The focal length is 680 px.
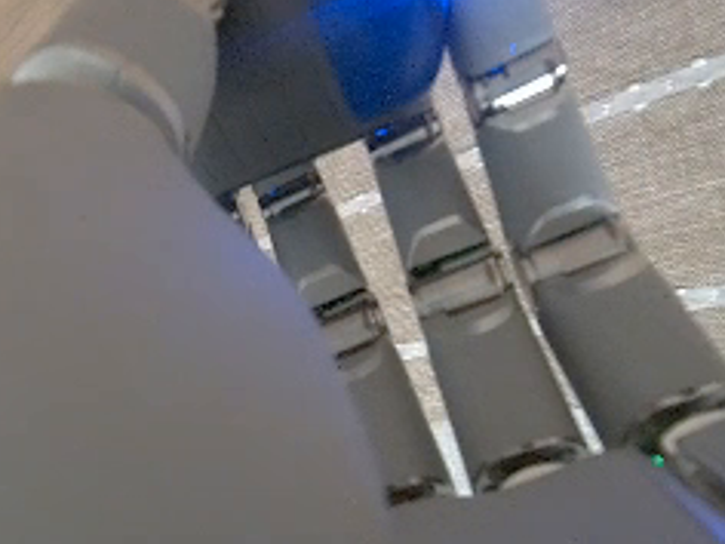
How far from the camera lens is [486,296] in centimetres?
12.1

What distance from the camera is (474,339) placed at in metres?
0.12

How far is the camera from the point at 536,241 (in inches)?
4.63

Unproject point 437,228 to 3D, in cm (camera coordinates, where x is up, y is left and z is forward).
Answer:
(0.7, -1.2, 12.8)

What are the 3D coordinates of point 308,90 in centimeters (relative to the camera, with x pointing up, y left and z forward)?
(2.7, 1.0, 11.7)

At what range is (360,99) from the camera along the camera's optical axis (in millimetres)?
127

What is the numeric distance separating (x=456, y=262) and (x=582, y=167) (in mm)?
23

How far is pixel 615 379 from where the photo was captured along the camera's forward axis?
10.1cm

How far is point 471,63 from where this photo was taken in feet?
0.40

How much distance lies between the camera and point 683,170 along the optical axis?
0.41m

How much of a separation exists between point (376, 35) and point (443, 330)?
0.04 metres

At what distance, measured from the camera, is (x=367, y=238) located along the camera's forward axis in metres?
0.51

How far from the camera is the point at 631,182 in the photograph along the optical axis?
42.5 cm

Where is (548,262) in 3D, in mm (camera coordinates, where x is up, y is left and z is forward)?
(1, -27, 116)
